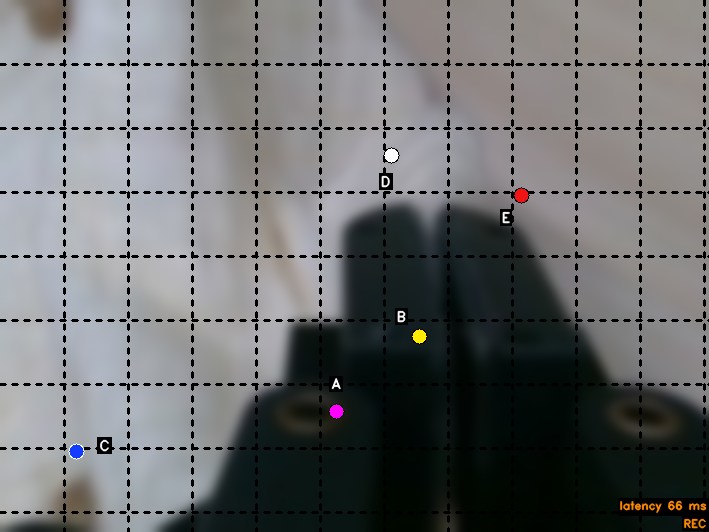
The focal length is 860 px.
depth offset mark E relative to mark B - 10 cm.
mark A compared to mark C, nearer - Mark A.
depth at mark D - 15 cm.
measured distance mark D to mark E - 4 cm.
